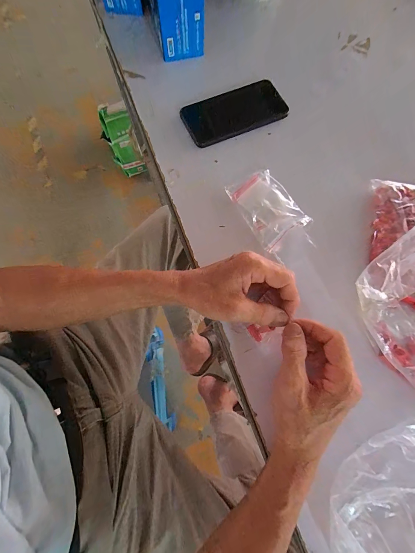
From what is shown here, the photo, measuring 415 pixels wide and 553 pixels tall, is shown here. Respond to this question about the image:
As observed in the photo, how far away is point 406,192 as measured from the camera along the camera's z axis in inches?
13.72

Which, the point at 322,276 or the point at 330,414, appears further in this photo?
the point at 322,276

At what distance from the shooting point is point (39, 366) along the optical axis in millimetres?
329

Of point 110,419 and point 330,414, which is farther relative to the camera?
point 110,419

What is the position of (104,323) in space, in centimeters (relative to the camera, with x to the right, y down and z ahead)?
(-17.5, 7.9, 43.7)

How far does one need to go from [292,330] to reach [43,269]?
0.970ft

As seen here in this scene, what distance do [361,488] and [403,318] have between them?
0.194m

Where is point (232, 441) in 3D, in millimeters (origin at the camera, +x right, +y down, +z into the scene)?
(57, 379, 592)

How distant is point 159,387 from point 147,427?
0.397 meters

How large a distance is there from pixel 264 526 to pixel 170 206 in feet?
1.193

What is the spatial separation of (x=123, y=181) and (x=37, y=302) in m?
1.160

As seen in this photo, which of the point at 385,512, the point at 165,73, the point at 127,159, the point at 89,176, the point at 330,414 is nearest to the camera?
the point at 330,414

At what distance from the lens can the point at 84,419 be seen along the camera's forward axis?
32.4cm

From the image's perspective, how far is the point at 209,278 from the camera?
0.264m

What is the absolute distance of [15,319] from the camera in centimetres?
30.1

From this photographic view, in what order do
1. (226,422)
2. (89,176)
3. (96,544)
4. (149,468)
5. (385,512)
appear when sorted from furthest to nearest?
(89,176) > (226,422) > (149,468) > (96,544) > (385,512)

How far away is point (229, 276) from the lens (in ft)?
0.848

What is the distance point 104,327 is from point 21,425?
18.3 centimetres

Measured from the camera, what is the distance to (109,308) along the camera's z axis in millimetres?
306

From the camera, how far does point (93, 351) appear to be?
16.17 inches

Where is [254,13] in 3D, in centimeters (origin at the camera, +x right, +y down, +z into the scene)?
(9.5, -53.2, 52.1)

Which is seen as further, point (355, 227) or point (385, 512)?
point (355, 227)

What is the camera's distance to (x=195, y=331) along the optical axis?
29.76 inches
